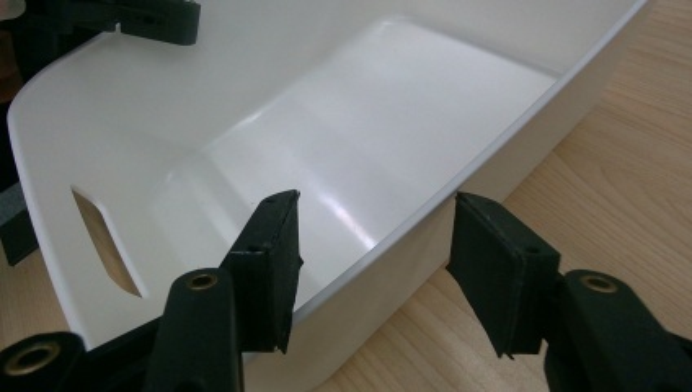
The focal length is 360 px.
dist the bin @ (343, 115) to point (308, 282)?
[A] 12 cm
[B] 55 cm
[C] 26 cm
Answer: A
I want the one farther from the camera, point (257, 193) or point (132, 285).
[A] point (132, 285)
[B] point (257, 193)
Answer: B
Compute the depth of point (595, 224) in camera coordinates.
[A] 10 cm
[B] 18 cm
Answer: B
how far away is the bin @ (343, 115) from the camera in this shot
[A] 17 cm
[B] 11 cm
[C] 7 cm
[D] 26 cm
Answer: D
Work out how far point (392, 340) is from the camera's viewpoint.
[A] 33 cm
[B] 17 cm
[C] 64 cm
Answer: B
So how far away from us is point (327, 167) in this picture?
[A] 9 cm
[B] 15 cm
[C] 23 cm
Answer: C
